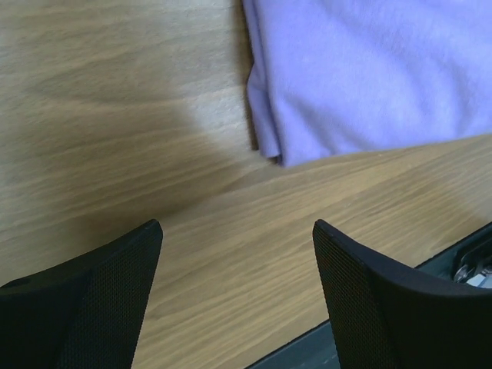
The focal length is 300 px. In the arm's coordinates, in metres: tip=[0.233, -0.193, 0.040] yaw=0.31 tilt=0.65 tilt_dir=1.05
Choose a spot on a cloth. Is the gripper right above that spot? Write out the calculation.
Cloth: at (352, 76)
Where the gripper would land: (213, 203)
Error right in the picture ~ 0.061 m
Error up in the picture ~ 0.068 m
Picture right, in the arm's axes = (cos(yaw), sin(yaw)) = (cos(0.31), sin(0.31)) = (0.952, 0.305)
Picture up, in the arm's axes = (-sin(yaw), cos(yaw)) = (-0.305, 0.952)
Move = error right * picture right + error up * picture up = 0.061 * (0.952, 0.305) + 0.068 * (-0.305, 0.952) = (0.037, 0.083) m
Target = tip + move = (0.233, -0.193) + (0.037, 0.083) = (0.270, -0.110) m
Length of the move = sqrt(0.037**2 + 0.083**2) = 0.091 m
Lined up (within 0.02 m)? 0.091 >= 0.02, so no
